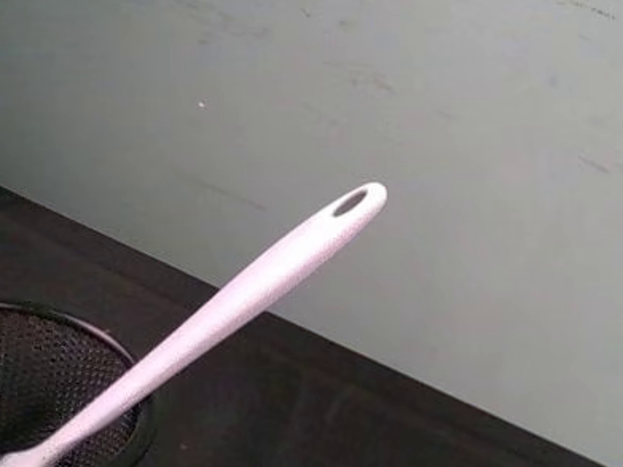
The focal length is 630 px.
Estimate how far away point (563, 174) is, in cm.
65.4
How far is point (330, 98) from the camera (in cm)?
69.6
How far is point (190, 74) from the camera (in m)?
0.734
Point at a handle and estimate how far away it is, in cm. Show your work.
Location: (324, 235)
Edge pixels: (43, 458), (382, 186)
Span in pixels = √((382 - 43)² + (458 - 186)²) = 435 px
Physical span ≈ 13.0 cm
Distance from the camera = focal length · physical span / span in pixels = 630 · 13.0 / 435 = 18.8 cm
